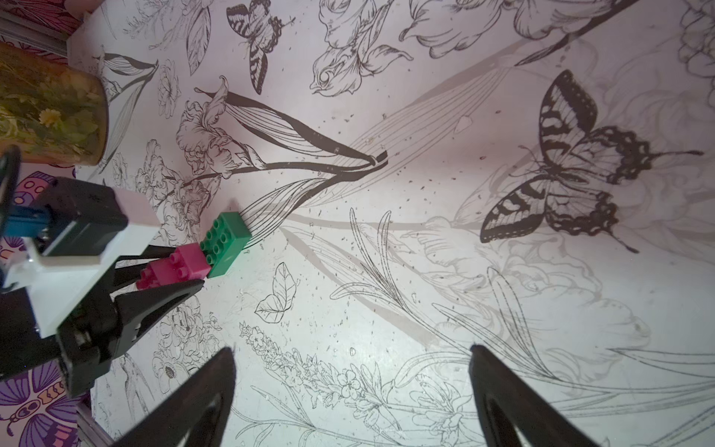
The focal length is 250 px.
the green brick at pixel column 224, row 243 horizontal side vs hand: Left.
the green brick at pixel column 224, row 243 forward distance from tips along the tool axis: 0.14 m.
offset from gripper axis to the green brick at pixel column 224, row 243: 0.12 m left, then 0.04 m down.
